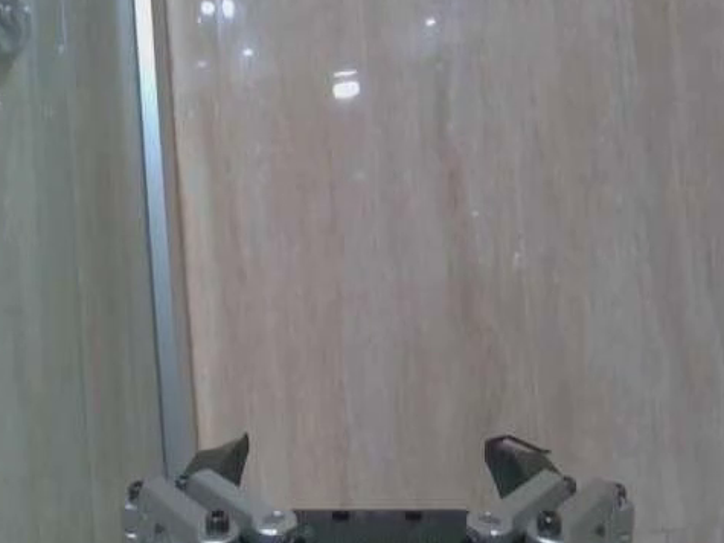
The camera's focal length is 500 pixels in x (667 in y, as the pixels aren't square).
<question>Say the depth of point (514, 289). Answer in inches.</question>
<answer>22.3</answer>
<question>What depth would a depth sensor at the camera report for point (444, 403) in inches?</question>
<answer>21.9</answer>
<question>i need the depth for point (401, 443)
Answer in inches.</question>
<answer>21.7</answer>
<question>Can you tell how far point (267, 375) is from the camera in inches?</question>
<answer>22.2</answer>
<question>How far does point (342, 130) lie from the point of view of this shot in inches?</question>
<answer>22.9</answer>
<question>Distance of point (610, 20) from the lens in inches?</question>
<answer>22.6</answer>
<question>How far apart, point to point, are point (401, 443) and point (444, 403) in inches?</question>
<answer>2.3</answer>
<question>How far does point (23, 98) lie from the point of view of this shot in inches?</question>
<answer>25.0</answer>
